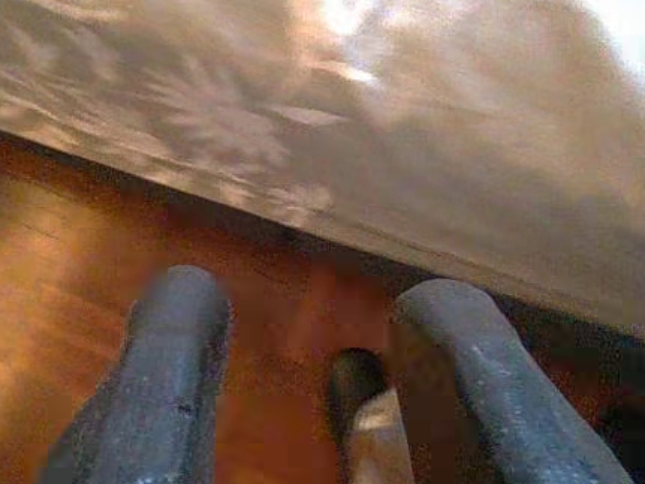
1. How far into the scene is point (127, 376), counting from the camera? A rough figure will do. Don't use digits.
Seven centimetres
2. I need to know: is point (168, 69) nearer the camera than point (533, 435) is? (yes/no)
No
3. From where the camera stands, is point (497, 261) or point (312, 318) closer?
Point (497, 261)
